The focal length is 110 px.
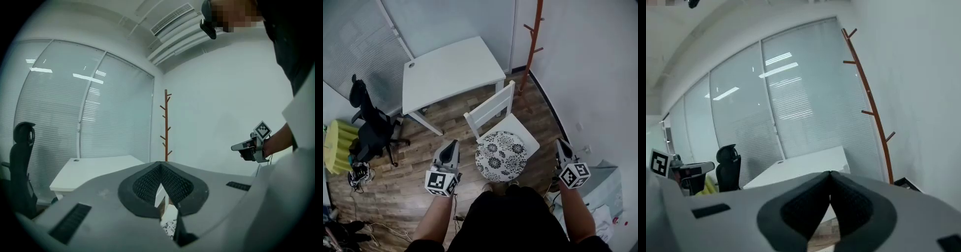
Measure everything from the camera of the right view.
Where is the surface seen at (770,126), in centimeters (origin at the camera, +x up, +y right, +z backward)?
(-0.7, -37.9, -134.4)

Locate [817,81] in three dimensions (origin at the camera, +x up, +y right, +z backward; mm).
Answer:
(469, 136, -1155)

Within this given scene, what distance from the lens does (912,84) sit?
0.565 meters

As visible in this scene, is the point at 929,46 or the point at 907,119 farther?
the point at 907,119

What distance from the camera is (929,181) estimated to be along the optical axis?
21.87 inches

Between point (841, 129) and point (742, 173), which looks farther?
point (742, 173)

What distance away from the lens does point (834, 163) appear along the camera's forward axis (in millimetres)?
788

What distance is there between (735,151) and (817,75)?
1227 millimetres

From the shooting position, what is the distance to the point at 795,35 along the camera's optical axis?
117.2 centimetres

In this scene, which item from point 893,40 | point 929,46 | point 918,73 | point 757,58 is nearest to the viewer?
point 929,46

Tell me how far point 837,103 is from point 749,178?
1.525 metres

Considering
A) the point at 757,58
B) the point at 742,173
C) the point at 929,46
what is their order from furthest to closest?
the point at 742,173 → the point at 757,58 → the point at 929,46

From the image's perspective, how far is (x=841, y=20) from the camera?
3.268ft

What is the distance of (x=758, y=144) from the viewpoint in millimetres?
1414

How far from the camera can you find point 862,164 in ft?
3.679

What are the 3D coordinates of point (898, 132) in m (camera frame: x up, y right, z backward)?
(-0.092, 0.993, -0.939)

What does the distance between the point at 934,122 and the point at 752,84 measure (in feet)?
5.967

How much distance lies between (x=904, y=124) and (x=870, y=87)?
53.1 centimetres

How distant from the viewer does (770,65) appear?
1.284 meters

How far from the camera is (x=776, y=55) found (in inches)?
49.47

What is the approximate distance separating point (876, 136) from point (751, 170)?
161.0 cm

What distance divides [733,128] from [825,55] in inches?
58.11

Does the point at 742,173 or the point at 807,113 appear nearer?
the point at 807,113
